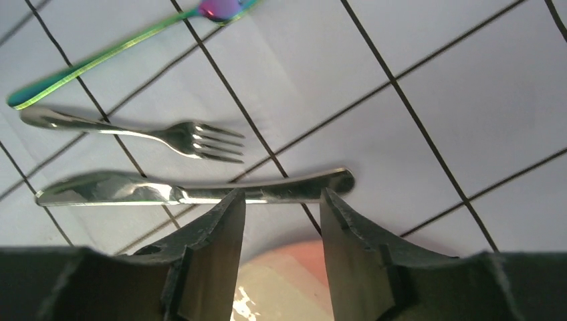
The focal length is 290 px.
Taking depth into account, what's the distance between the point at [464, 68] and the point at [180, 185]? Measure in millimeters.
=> 182
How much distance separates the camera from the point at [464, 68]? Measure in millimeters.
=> 155
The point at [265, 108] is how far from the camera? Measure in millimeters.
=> 174
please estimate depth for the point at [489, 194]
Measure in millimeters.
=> 163
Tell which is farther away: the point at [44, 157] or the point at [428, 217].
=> point at [44, 157]
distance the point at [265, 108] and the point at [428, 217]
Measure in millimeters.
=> 116
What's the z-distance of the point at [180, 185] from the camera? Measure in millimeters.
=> 190
